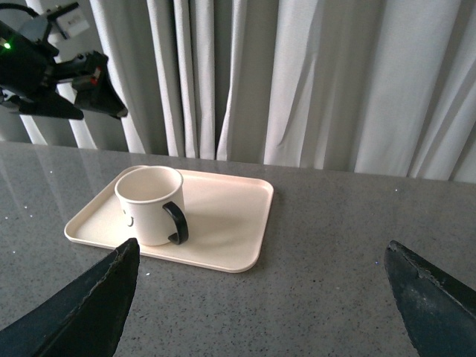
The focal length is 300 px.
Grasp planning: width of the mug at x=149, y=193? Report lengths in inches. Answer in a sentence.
The span of the mug at x=149, y=193 from edge to edge is 3.2 in.
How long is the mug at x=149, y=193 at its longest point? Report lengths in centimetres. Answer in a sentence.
The longest visible dimension of the mug at x=149, y=193 is 11.9 cm.
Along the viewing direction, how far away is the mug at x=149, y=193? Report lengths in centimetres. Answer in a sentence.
The camera sees the mug at x=149, y=193 at a depth of 45.8 cm.
